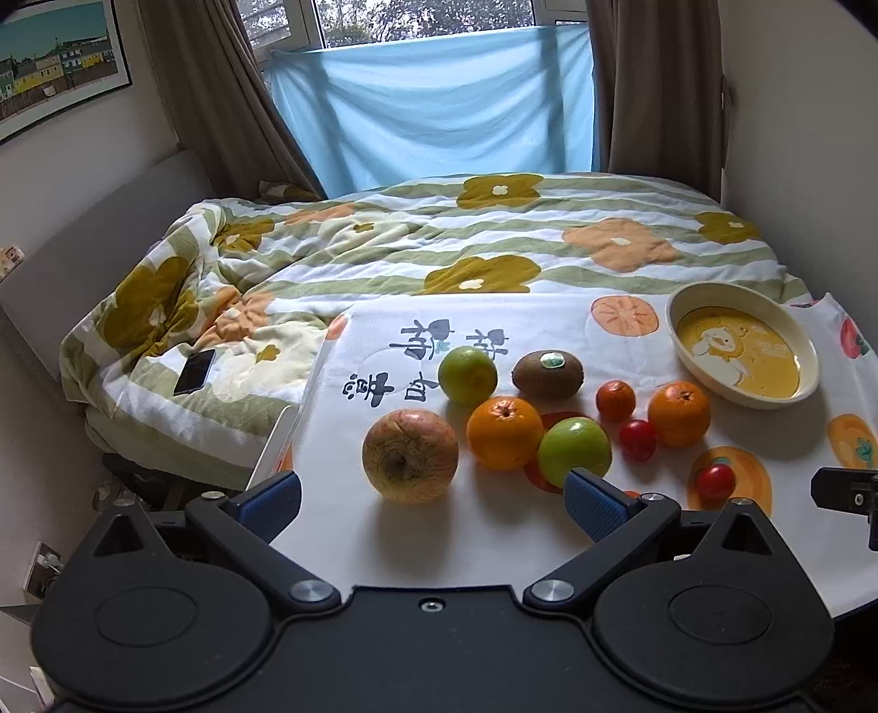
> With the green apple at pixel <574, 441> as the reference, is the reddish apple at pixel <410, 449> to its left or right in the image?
left
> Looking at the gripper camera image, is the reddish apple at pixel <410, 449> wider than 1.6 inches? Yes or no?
yes
